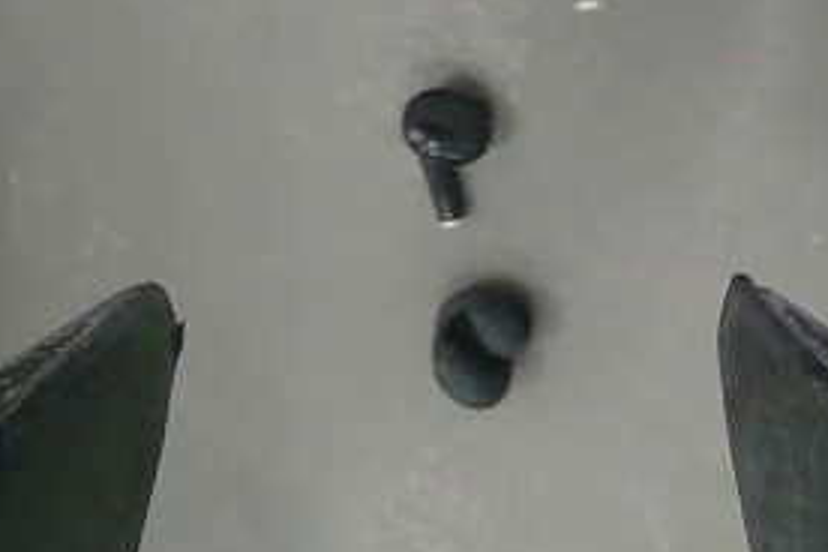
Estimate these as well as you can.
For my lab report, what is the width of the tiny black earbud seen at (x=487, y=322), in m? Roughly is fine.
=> 0.02
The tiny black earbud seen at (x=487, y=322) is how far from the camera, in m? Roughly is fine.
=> 0.25
